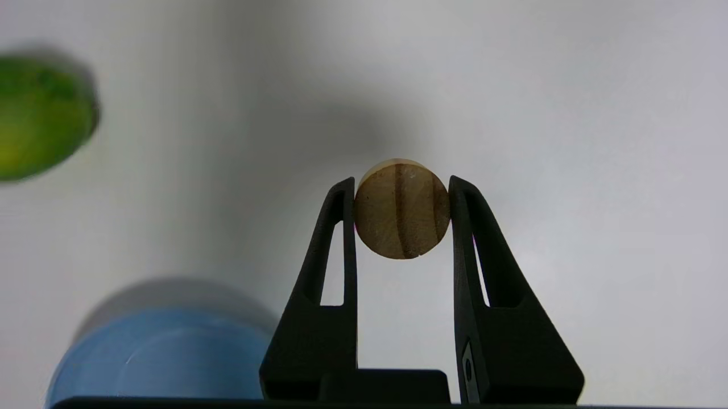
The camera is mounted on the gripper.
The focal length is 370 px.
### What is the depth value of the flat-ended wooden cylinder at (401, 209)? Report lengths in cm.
12.3

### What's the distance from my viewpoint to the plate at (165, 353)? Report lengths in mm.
254

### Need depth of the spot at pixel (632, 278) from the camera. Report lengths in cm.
23.2

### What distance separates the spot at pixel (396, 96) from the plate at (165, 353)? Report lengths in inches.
9.2

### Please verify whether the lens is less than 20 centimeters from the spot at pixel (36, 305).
No

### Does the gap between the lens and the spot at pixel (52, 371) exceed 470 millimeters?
No

